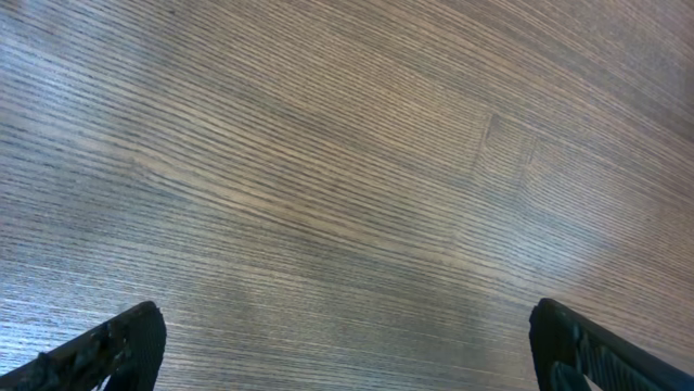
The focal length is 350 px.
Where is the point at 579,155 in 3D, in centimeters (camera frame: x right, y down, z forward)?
(15.2, -2.7, 23.1)

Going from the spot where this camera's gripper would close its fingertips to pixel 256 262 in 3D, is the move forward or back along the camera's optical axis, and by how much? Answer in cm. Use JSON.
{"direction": "forward", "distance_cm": 7.2}

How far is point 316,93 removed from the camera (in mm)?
174

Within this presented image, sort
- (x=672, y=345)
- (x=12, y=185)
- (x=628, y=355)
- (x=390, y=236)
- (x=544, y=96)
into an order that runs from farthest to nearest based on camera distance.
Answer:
(x=672, y=345)
(x=544, y=96)
(x=390, y=236)
(x=12, y=185)
(x=628, y=355)

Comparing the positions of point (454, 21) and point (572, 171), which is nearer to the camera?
point (454, 21)

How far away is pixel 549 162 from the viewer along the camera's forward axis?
0.731 ft

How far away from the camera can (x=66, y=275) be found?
0.144 metres

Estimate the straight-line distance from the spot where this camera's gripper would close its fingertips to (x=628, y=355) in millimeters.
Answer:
61

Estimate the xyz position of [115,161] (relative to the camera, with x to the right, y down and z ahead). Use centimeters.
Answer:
(-9.9, -1.5, 14.8)

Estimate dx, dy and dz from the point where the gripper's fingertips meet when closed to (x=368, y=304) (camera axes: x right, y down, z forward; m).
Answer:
(0.011, 0.024, 0.091)

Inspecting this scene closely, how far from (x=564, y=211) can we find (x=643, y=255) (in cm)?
8.6

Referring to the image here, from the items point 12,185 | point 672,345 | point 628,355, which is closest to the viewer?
point 628,355

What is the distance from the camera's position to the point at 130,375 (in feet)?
0.258

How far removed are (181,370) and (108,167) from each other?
9.5 cm

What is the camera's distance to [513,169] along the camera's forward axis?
214 millimetres

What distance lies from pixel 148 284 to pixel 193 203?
4.0 cm

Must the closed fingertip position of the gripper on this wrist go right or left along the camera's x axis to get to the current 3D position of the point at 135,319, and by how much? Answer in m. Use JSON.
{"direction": "left", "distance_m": 0.048}

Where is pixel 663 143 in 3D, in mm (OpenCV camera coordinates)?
(232, -39, 257)

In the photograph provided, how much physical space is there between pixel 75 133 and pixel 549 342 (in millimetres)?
180

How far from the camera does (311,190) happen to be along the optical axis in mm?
175

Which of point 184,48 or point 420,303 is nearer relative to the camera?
point 184,48

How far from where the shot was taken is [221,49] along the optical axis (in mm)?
160

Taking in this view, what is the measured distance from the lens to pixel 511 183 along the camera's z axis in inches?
8.41

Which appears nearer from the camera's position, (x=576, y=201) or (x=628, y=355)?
(x=628, y=355)

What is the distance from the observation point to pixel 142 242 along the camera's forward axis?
0.499 ft

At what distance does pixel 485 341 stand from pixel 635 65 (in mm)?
218

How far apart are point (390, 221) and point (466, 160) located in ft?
0.192
